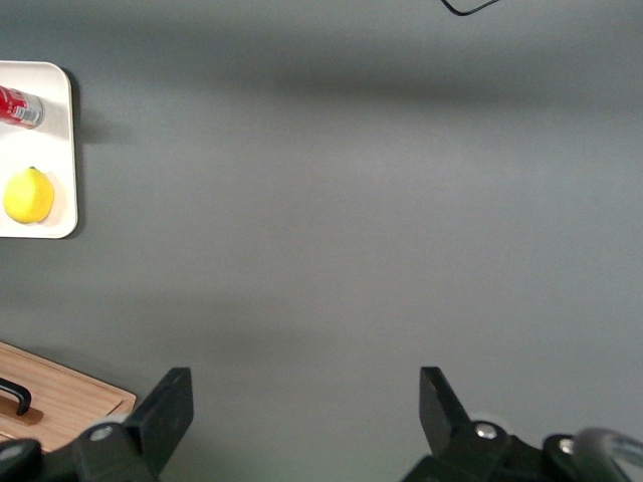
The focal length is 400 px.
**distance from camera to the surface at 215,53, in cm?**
56.7 cm.

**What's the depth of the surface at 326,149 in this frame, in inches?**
23.2 in.

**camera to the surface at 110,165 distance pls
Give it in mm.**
587 mm.

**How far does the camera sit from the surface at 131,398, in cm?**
65.5 cm.

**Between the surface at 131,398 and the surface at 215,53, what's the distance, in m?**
0.554 m.

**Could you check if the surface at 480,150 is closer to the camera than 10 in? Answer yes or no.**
No.

